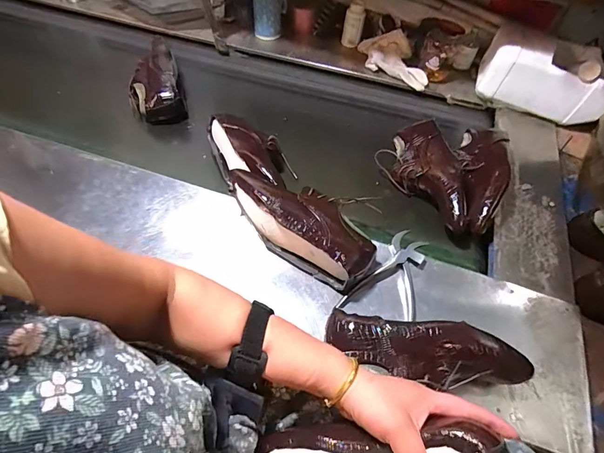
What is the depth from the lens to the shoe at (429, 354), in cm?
48.2
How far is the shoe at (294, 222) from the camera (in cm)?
58.5
